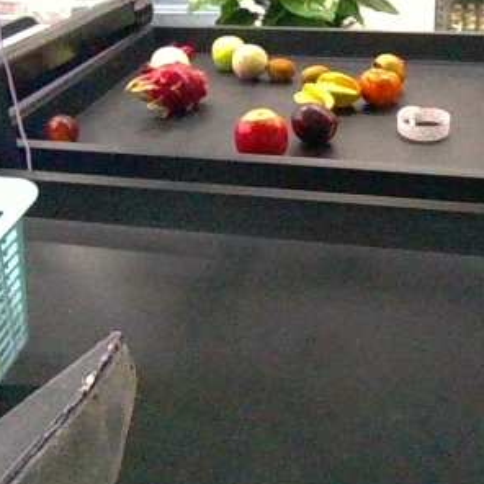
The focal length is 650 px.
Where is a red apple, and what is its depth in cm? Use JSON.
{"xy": [262, 133], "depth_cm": 110.5}
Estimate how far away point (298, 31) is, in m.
1.573
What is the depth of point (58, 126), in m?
1.173
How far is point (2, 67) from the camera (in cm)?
116.3
